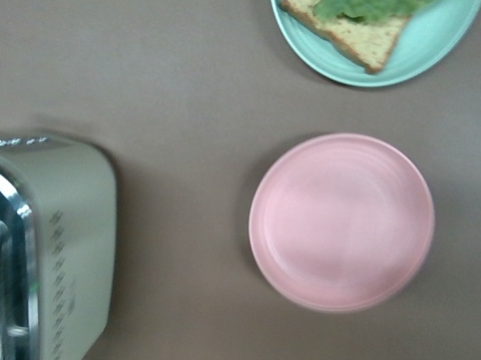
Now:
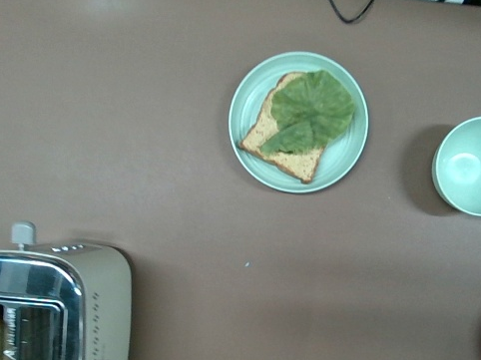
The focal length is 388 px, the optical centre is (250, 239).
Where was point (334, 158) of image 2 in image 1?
[421, 36]
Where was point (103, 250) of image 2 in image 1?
[73, 149]
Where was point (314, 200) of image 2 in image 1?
[380, 101]
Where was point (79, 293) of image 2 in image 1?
[27, 213]
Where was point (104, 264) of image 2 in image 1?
[73, 169]
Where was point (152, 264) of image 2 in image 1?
[145, 172]
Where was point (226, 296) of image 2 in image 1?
[241, 223]
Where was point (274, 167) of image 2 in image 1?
[329, 43]
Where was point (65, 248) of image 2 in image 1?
[15, 142]
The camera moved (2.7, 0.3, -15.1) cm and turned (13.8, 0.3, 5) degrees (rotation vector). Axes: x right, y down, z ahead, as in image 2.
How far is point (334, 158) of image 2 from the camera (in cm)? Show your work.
Same point in image 1: (421, 36)
Lens distortion: small
With the camera's turn undone = (421, 36) rotated by (-13.8, -0.3, -5) degrees = (390, 132)
Parallax in x = 390 − 334 = 56 px
Pixels from centre = 390 − 250 = 140 px
Depth = (focal length × move right − pixels from centre × move ahead) ÷ parallax = (388 × 2.7 − 140 × (-15.1)) ÷ 56 = (1047.6 − (-2114)) ÷ 56 = 3161.6 ÷ 56 = 56.5 cm
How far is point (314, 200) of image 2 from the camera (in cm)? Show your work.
Same point in image 1: (380, 101)
Lens distortion: small
With the camera's turn undone = (380, 101) rotated by (-13.8, -0.3, -5) degrees = (363, 190)
Parallax in x = 363 − 314 = 49 px
Pixels from centre = 363 − 250 = 113 px
Depth = (focal length × move right − pixels from centre × move ahead) ÷ parallax = (388 × 2.7 − 113 × (-15.1)) ÷ 49 = (1047.6 − (-1706.3)) ÷ 49 = 2753.9 ÷ 49 = 56.2 cm
